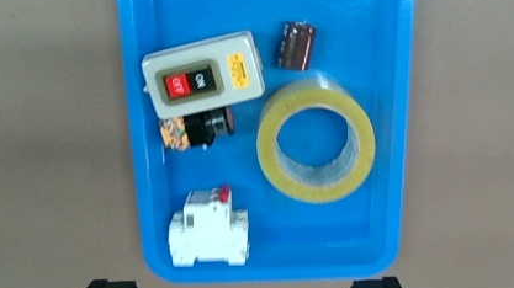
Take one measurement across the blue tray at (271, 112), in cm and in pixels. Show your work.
Physical span ≈ 26.3 cm
Edge pixels: (129, 115), (406, 111)
Apparent span = √((406 - 129)² + (115 - 111)²) = 277 px
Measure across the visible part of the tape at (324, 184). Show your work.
Physical span ≈ 10.7 cm
Edge pixels: (258, 140), (374, 140)
Apparent span = 374 - 258 = 116 px
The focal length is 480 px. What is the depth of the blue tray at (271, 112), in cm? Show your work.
Distance from the camera = focal length · physical span / apparent span = 480 · 26.3 / 277 = 45.6 cm
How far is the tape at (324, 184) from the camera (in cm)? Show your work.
Distance from the camera = focal length · physical span / apparent span = 480 · 10.7 / 116 = 44.3 cm
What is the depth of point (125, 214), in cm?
51.3
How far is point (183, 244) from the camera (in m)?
0.478
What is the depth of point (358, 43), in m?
0.465
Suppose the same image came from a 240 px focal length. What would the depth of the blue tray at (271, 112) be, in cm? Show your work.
Distance from the camera = focal length · physical span / apparent span = 240 · 26.3 / 277 = 22.8 cm
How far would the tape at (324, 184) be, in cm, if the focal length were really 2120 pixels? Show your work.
Distance from the camera = focal length · physical span / apparent span = 2120 · 10.7 / 116 = 195.6 cm
